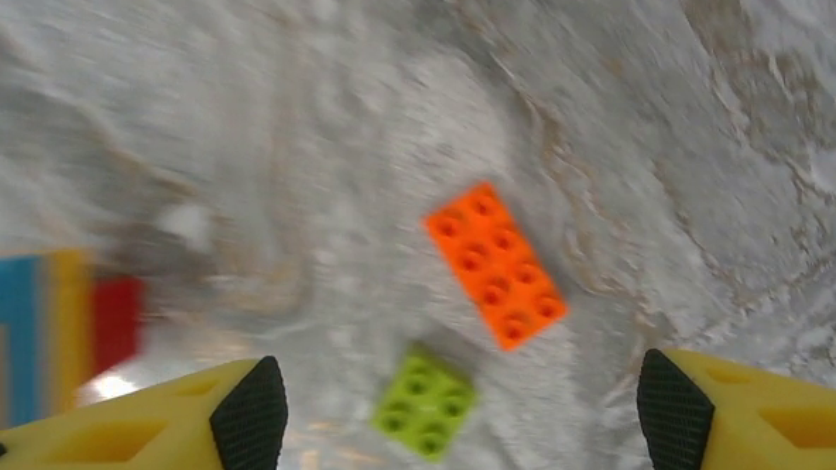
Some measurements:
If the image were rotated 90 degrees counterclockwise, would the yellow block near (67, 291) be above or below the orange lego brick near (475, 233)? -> Below.
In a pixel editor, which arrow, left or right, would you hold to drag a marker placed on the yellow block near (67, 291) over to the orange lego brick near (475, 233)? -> Right.
